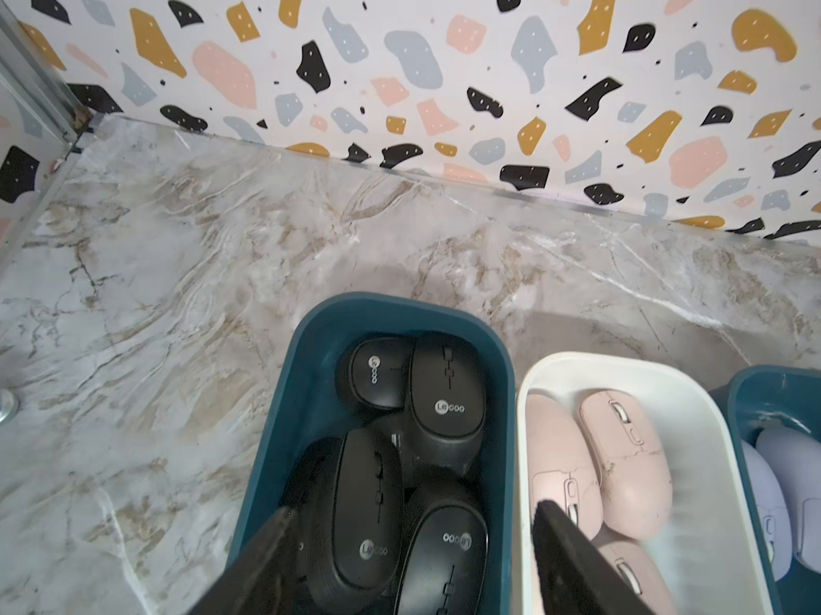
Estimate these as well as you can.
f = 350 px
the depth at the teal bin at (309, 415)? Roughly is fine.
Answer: approximately 0.29 metres
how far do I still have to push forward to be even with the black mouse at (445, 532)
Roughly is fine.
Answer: approximately 0.08 metres
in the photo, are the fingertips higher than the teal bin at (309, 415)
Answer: no
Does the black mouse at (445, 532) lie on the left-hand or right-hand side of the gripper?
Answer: right
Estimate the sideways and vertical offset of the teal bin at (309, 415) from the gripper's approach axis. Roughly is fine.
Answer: 0.08 metres left, 0.10 metres down
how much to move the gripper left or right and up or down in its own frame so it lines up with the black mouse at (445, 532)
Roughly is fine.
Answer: 0.02 metres right, 0.12 metres down
